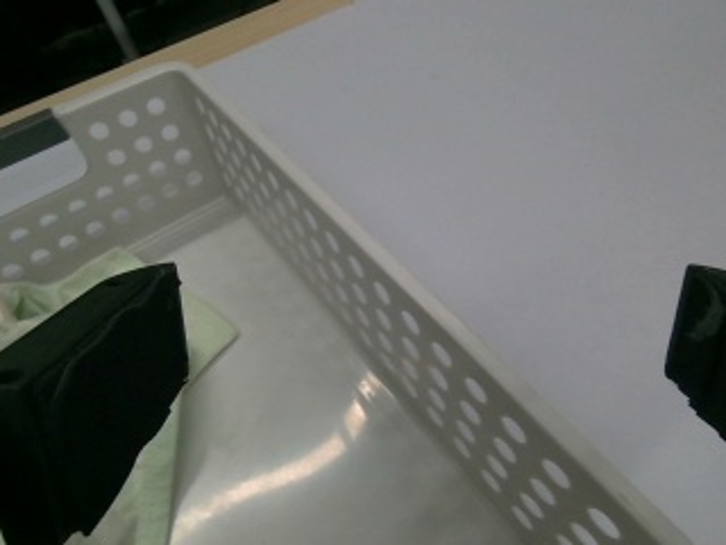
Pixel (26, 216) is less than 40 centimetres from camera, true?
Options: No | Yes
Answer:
Yes
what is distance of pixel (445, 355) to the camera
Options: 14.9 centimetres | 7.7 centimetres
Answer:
14.9 centimetres
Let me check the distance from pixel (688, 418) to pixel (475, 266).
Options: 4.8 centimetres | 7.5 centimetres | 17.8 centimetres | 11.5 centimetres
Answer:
11.5 centimetres
